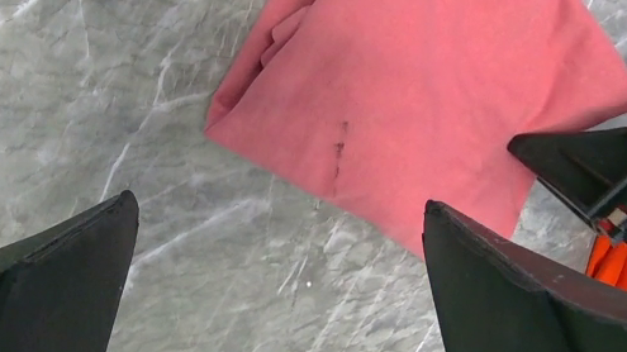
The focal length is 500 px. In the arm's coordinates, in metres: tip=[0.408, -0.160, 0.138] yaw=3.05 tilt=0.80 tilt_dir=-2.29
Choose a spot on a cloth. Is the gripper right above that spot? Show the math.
Cloth: pixel (424, 33)
Going straight down, the gripper lands at: (163, 131)
Offset right in the picture ~ 0.157 m
Offset up in the picture ~ 0.048 m
Picture right, in the arm's axes = (cos(yaw), sin(yaw)) = (cos(3.05), sin(3.05)) = (-0.996, 0.091)
Picture up, in the arm's axes = (-sin(yaw), cos(yaw)) = (-0.091, -0.996)
Move = offset right * picture right + offset up * picture up = 0.157 * (-0.996, 0.091) + 0.048 * (-0.091, -0.996) = (-0.161, -0.034) m
Goal = tip + move = (0.408, -0.160) + (-0.161, -0.034) = (0.247, -0.194) m
Distance to move = sqrt((-0.161)**2 + (-0.034)**2) = 0.165 m
Lined up (within 0.02 m)? 0.165 >= 0.02, so no
